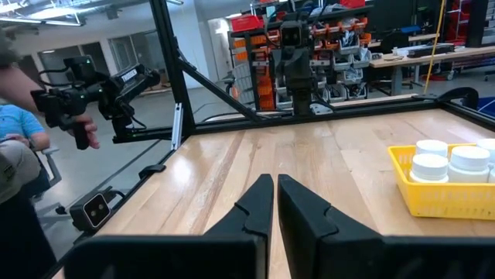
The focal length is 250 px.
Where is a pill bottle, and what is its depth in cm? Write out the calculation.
Pixel: (430, 163)
Edges: (429, 153), (429, 182)
Size in pixels = 182 − 153 = 29 px
Physical size ≈ 3.6 cm
Distance from the camera = focal length × physical size / size in pixels = 250 × 3.6 / 29 = 31.0 cm
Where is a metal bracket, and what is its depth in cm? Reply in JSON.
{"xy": [179, 112], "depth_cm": 75.9}
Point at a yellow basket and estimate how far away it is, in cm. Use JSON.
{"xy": [462, 201], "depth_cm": 29.3}
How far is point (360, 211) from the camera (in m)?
0.349
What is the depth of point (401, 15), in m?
3.137
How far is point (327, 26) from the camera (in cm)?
218.0
